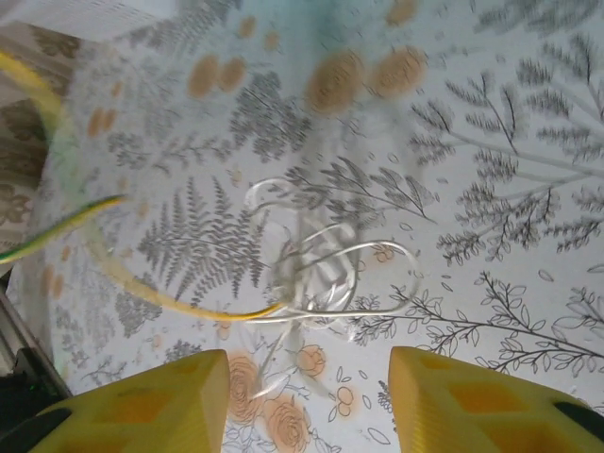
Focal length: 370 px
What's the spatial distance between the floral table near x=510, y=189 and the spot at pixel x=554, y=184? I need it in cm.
1.6 centimeters
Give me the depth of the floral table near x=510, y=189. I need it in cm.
15.3 centimeters
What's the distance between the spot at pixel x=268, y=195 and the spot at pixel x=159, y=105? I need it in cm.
19.3 centimeters
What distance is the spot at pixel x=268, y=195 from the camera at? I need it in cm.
24.0 centimeters
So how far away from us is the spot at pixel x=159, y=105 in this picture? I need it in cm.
35.7 centimeters
